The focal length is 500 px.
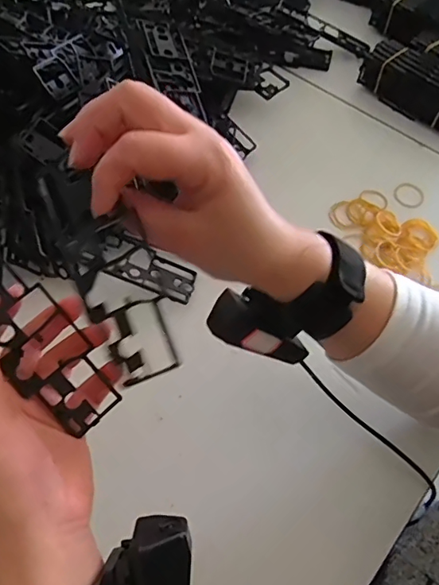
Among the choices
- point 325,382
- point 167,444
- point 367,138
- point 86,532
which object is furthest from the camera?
point 367,138

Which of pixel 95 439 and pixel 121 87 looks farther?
pixel 95 439

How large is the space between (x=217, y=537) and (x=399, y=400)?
7.21 inches

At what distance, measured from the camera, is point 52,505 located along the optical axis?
8.48 inches

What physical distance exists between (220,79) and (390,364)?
349 mm

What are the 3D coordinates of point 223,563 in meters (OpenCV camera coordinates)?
(0.003, 0.213, 0.378)

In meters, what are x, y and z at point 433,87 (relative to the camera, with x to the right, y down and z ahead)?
(0.225, -0.215, 0.533)

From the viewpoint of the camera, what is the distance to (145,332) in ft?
0.77

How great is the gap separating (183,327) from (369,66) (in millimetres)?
368

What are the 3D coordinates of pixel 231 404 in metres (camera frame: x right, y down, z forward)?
(0.010, 0.098, 0.426)

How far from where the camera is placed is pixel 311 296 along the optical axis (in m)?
0.30

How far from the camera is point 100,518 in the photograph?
372mm

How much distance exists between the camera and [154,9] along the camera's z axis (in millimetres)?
608

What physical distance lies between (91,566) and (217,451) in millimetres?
195

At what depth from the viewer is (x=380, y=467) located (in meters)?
0.39

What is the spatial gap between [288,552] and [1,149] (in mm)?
415

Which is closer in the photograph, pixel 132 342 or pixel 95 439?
pixel 132 342

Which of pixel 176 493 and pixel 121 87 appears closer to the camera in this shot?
pixel 121 87

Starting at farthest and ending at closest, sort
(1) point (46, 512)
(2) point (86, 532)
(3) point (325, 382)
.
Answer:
(3) point (325, 382) > (2) point (86, 532) > (1) point (46, 512)

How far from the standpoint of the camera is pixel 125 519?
0.38 m

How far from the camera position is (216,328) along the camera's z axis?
32.5 cm

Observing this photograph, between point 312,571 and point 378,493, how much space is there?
8.0cm

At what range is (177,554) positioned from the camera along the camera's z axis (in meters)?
0.24
